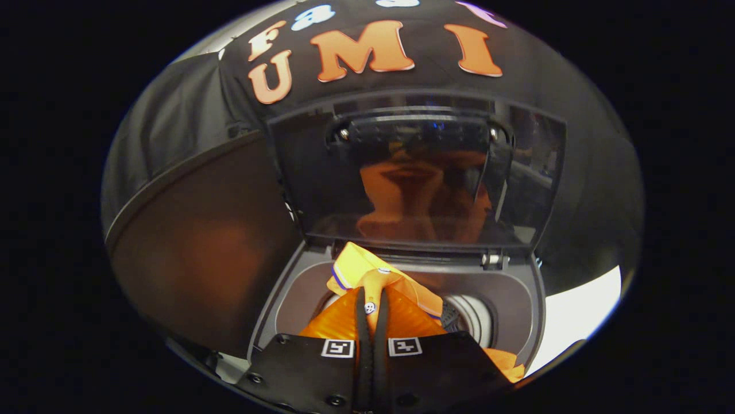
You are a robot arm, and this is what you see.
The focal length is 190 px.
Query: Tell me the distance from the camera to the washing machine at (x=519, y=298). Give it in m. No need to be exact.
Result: 0.16
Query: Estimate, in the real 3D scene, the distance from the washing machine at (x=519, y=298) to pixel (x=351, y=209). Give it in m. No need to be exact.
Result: 0.28
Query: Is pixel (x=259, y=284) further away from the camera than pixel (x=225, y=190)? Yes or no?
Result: Yes.
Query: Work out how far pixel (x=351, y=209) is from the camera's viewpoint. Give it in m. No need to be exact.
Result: 0.26
